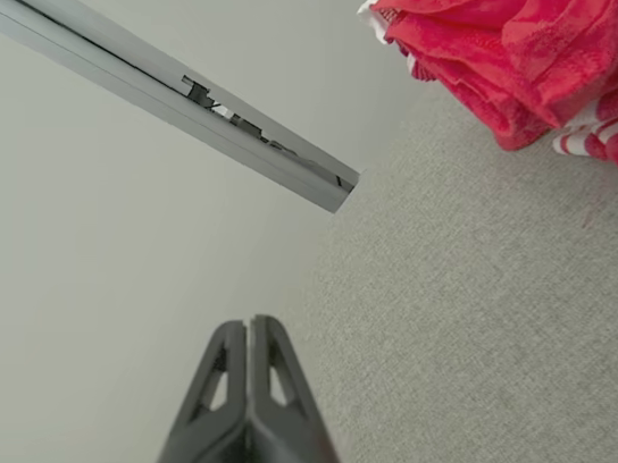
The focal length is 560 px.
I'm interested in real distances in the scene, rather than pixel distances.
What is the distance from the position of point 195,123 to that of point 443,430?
0.544m

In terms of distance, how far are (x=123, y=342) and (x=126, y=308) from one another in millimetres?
59

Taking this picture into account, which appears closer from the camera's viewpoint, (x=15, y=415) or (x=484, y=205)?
(x=484, y=205)

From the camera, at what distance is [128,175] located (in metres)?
0.709

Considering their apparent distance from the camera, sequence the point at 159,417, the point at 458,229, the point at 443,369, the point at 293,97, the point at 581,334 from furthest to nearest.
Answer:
the point at 159,417 > the point at 293,97 > the point at 458,229 > the point at 443,369 > the point at 581,334

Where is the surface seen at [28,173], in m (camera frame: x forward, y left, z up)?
(0.690, 0.359, 0.076)

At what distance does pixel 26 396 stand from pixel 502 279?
790mm

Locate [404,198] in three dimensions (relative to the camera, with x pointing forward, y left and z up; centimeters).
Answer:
(42.1, -6.8, 2.3)

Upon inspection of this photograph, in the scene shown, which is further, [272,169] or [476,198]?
[272,169]

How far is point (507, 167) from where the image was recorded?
0.326m

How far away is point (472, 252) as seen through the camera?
309mm

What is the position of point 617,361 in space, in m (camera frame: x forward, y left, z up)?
(0.205, -0.108, -0.046)

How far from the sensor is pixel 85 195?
2.334 feet

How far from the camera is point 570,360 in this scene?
0.220 m

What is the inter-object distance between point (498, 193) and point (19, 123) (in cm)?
58.6

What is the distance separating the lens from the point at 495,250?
292 mm

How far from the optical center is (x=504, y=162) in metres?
0.330

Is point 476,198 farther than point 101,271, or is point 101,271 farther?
point 101,271

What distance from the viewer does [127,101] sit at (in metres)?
0.680

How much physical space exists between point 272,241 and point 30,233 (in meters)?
0.327

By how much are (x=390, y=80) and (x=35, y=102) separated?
43.1cm

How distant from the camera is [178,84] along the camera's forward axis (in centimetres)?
68.5

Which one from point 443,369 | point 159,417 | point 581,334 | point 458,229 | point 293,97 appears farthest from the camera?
point 159,417
